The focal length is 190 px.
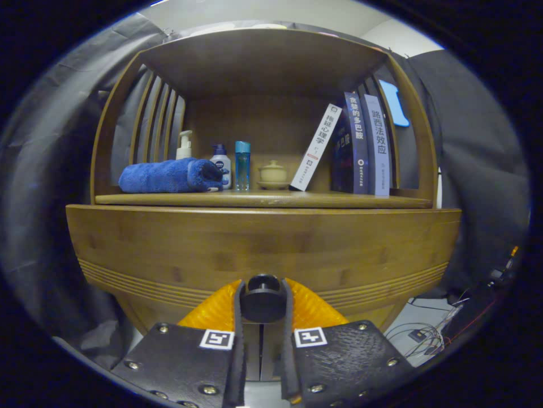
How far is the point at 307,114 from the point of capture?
20.70 inches

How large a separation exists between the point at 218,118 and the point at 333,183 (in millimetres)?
423

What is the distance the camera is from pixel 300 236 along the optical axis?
172mm

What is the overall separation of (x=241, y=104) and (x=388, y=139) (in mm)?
452

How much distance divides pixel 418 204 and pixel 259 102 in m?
0.547

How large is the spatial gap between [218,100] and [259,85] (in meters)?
0.155

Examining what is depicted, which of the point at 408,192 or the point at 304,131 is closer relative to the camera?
the point at 408,192

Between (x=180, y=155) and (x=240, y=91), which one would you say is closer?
(x=180, y=155)

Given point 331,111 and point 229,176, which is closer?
point 331,111

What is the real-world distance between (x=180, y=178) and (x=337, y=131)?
0.390 meters

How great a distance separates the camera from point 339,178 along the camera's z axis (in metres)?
0.442

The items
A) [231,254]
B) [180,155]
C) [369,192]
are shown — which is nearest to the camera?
[231,254]

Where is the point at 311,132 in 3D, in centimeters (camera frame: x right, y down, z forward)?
(12.8, -25.8, 53.2)

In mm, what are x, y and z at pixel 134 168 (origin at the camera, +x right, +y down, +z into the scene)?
(-230, -72, 247)

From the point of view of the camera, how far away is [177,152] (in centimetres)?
43.9

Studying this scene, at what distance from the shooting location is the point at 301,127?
0.530 metres

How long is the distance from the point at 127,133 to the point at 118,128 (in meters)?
0.056

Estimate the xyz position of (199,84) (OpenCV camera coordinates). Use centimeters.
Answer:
(-20.5, -40.8, 40.6)

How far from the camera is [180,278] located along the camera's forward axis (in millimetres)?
166

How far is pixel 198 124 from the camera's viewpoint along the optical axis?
0.518 m

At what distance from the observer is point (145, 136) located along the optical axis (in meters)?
0.322

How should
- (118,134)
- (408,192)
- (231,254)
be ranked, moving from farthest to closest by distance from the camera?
(118,134), (408,192), (231,254)

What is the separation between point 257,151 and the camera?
0.534m
